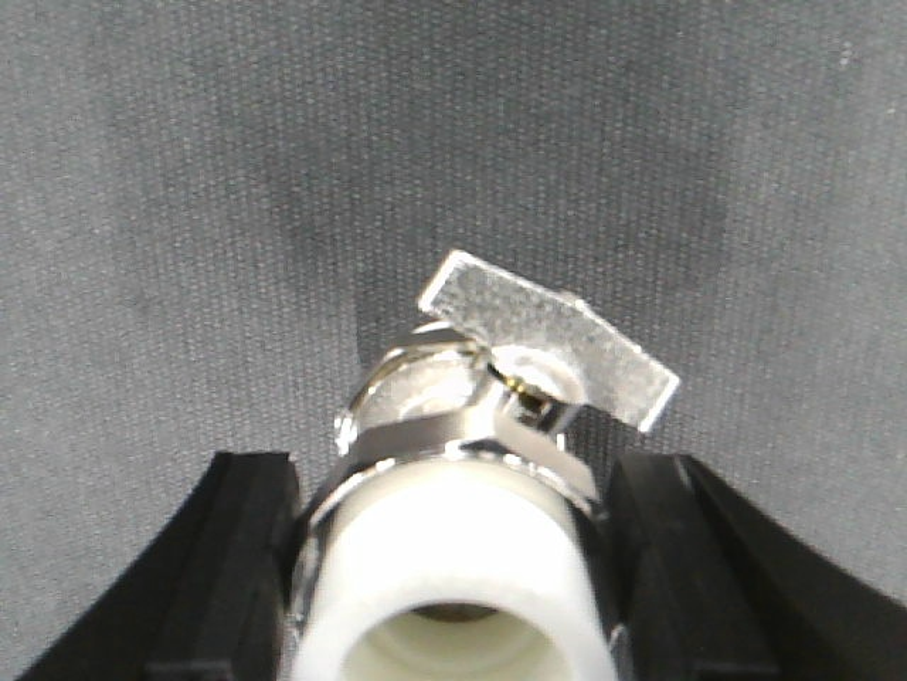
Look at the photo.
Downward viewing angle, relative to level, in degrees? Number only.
73
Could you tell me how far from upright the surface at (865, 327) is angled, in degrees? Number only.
90
